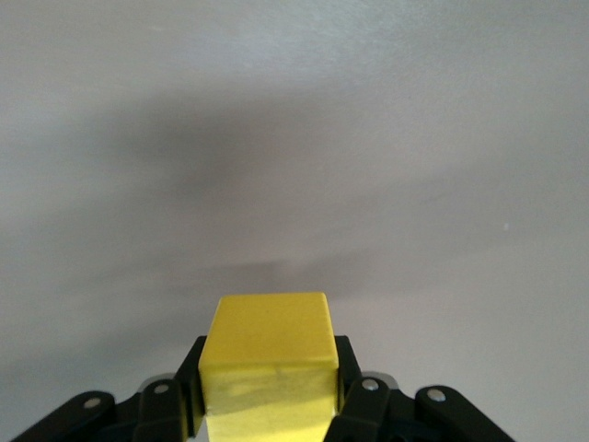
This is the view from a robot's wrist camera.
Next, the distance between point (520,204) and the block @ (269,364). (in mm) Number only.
179

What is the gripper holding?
A yellow block

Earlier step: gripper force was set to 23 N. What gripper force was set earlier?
The gripper force was set to 23 N.

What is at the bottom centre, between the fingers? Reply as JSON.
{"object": "yellow block"}

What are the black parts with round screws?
The gripper's fingers

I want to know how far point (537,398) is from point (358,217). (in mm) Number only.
217

